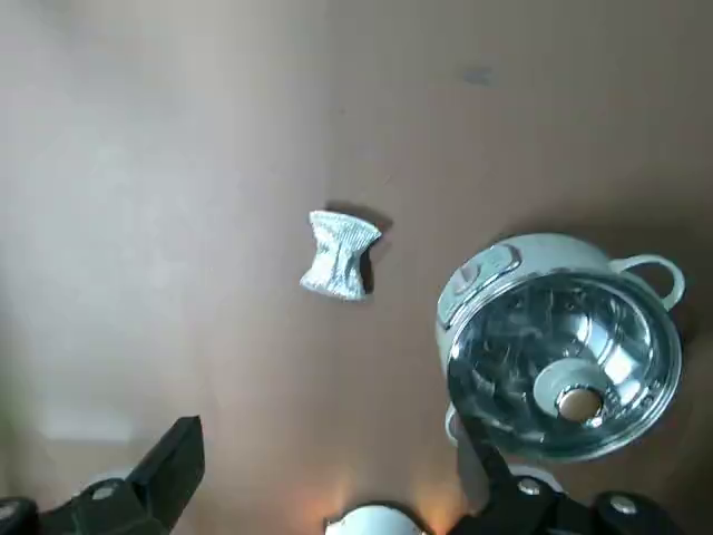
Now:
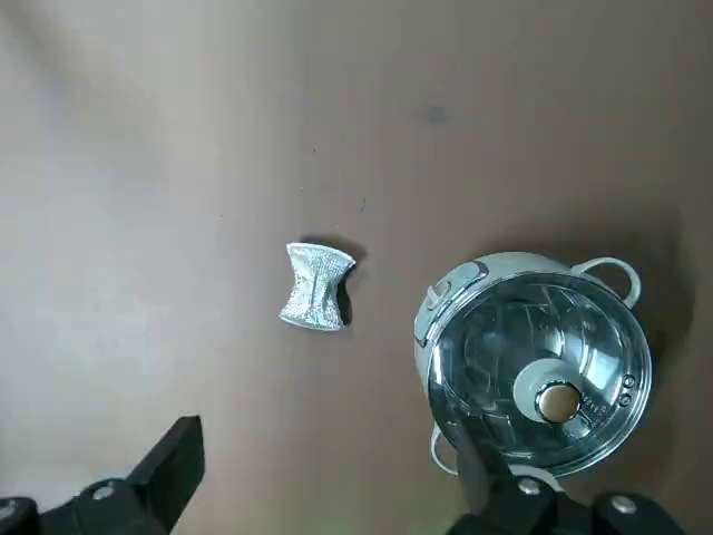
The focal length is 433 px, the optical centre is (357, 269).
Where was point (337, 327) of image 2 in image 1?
[358, 296]
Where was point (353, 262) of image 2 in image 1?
[379, 234]
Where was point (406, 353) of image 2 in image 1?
[426, 326]
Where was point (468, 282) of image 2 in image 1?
[500, 271]
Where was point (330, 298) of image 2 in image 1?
[353, 268]
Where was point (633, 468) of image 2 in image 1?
[639, 444]
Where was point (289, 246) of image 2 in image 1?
[312, 214]
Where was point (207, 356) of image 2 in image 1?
[228, 315]
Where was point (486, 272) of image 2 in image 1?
[519, 261]
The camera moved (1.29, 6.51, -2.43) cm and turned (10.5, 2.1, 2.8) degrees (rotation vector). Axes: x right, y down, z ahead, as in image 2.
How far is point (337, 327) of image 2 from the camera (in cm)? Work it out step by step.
Same point in image 1: (358, 296)
Lens distortion: small
Without the rotation = (358, 296) rotated by (-10.5, -2.1, -2.8) degrees = (345, 378)
Shift in y = 378 - 327 = 51 px
Pixels from centre = 378 - 269 = 109 px
Depth = (focal length × move down - pixels from centre × move ahead) / shift = (433 × 6.51 - 109 × (-2.43)) / 51 = (2818.83 - (-264.87)) / 51 = 3083.7 / 51 = 60.5 cm
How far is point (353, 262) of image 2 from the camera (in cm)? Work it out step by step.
Same point in image 1: (379, 234)
Lens distortion: small
Without the rotation = (379, 234) rotated by (-10.5, -2.1, -2.8) degrees = (363, 313)
Shift in y = 313 - 262 = 51 px
Pixels from centre = 313 - 269 = 44 px
Depth = (focal length × move down - pixels from centre × move ahead) / shift = (433 × 6.51 - 44 × (-2.43)) / 51 = (2818.83 - (-106.92)) / 51 = 2925.75 / 51 = 57.4 cm
